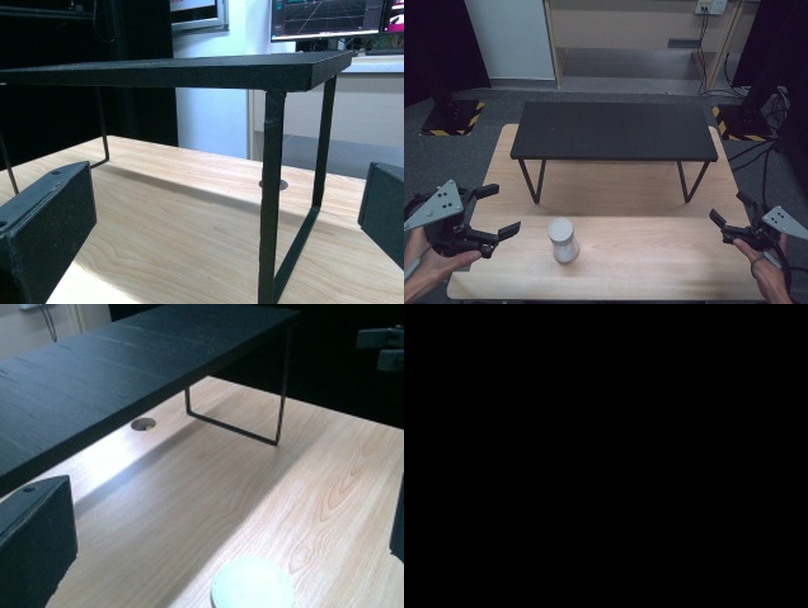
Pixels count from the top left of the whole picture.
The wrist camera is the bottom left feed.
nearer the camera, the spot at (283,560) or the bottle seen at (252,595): bottle seen at (252,595)
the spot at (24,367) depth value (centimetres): 34.3
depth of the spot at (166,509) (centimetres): 47.3
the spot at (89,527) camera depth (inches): 17.7
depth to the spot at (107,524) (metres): 0.453
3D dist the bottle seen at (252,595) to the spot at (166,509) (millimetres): 260
